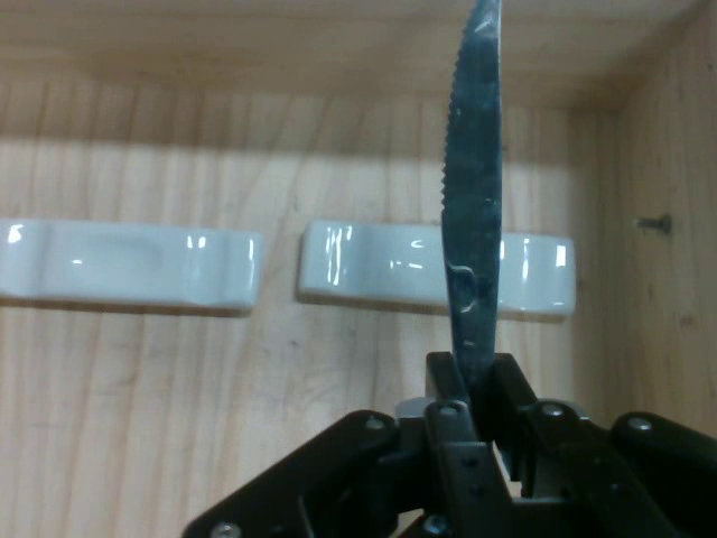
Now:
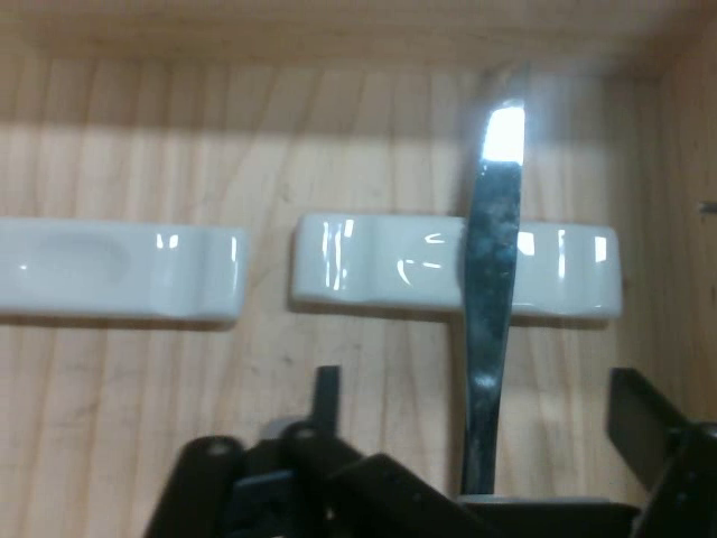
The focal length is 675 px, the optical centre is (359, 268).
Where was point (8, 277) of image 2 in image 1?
[64, 269]
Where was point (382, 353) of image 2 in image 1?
[374, 339]
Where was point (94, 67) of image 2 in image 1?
[137, 94]
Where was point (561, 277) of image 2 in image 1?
[525, 279]
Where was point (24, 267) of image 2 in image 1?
[76, 261]
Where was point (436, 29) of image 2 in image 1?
[424, 69]
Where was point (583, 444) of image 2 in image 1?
hidden
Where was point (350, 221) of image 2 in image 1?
[349, 228]
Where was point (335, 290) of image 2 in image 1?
[335, 285]
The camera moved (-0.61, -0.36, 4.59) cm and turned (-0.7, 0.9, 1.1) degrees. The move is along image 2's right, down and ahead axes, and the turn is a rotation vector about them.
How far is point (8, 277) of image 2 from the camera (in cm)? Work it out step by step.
In image 1: (64, 269)
Lens distortion: small
Corrected for the turn = (64, 269) rotated by (0.7, -0.9, -1.1) degrees = (51, 267)
Disparity in x = 51 − 8 = 43 px
Pixels from centre = 51 − 359 = -308 px
Depth = (focal length × move right − pixels from centre × move ahead) / disparity = (675 × (-0.61) − (-308) × 4.59) / 43 = (-411.75 − (-1413.72)) / 43 = 1001.97 / 43 = 23.3 cm
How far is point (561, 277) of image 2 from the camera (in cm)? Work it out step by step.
In image 1: (525, 279)
Lens distortion: small
Corrected for the turn = (525, 279) rotated by (0.7, -0.9, -1.1) degrees = (514, 268)
Disparity in x = 514 − 561 = -47 px
Pixels from centre = 514 − 359 = 155 px
Depth = (focal length × move right − pixels from centre × move ahead) / disparity = (675 × (-0.61) − 155 × 4.59) / (-47) = (-411.75 − 711.45) / (-47) = -1123.2 / (-47) = 23.9 cm
